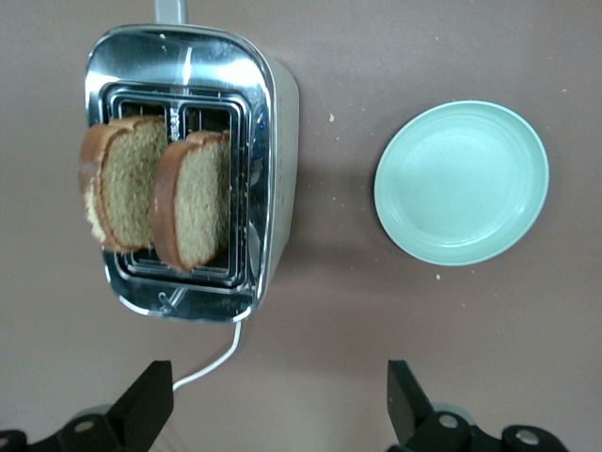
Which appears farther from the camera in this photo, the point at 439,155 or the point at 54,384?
the point at 54,384

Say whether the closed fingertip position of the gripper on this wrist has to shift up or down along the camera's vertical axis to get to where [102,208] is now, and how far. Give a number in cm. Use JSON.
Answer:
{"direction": "up", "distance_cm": 7.8}

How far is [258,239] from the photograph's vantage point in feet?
1.011

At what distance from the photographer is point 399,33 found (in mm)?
406

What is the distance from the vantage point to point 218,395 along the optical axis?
599 millimetres

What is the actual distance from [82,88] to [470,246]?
53.3 cm

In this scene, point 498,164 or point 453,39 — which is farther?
point 498,164

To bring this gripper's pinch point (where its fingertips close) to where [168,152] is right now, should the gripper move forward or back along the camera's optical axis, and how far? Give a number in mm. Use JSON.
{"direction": "forward", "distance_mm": 89}

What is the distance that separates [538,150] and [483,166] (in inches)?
2.27

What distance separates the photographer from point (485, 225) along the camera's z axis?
457mm

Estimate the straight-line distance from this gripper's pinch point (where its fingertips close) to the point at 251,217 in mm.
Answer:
157

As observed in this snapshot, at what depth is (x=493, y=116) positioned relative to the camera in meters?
0.407

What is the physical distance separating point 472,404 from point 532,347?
127mm

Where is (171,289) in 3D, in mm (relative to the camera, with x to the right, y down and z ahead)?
(-120, 54, 329)

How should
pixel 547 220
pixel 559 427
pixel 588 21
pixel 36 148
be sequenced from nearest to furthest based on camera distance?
pixel 588 21, pixel 547 220, pixel 36 148, pixel 559 427

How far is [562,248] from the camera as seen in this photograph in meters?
0.467

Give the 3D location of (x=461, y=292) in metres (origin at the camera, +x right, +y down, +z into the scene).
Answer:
(0.216, 0.086, 0.500)

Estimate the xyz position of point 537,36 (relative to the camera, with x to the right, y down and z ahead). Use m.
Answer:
(0.255, -0.212, 0.395)

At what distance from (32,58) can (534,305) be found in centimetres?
72.9

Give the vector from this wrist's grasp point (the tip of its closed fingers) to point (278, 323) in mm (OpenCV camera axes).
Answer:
(-27, 77, 379)

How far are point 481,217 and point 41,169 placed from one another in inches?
23.20

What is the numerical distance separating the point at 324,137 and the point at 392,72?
0.356ft

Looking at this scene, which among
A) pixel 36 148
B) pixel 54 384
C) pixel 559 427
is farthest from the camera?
pixel 54 384

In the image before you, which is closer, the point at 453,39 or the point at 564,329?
the point at 453,39

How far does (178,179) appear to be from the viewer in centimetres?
25.1

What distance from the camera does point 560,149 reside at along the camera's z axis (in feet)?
1.409

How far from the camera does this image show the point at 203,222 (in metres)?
0.293
